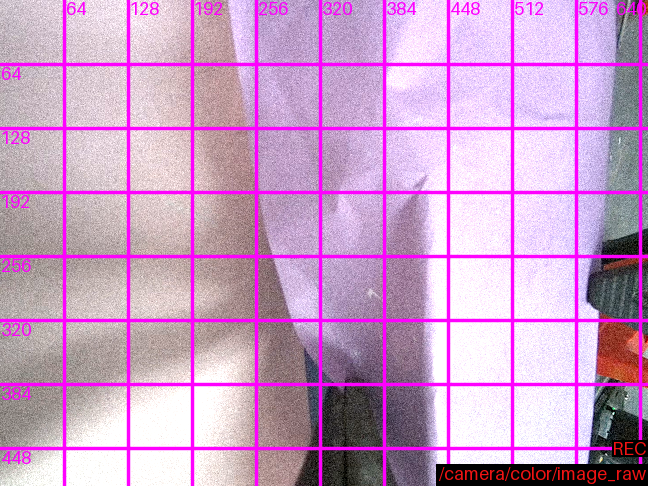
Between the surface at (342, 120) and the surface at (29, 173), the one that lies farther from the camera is the surface at (29, 173).
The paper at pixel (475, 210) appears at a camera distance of 6.9 centimeters.
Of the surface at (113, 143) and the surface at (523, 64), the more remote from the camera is the surface at (113, 143).
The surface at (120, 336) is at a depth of 10.5 centimeters.
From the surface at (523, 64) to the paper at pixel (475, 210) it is 3.7 centimeters.
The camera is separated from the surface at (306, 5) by 6.2 centimeters.
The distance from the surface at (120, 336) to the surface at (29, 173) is 5.2 centimeters.
